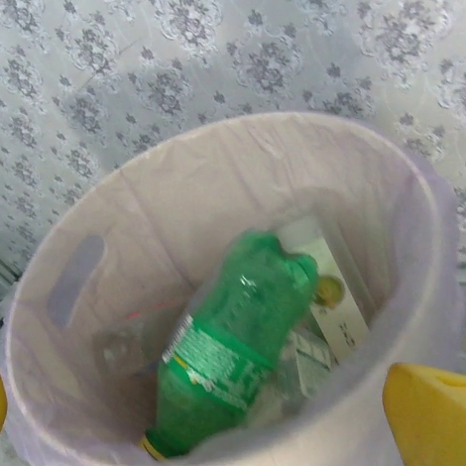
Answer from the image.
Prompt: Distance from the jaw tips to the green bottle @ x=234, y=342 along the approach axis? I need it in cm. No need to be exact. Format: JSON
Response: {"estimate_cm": 10}

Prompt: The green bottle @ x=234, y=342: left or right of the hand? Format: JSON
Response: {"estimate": "right"}

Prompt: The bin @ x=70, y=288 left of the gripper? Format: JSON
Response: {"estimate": true}

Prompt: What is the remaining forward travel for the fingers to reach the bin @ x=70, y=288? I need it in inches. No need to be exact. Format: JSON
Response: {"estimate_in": 8}

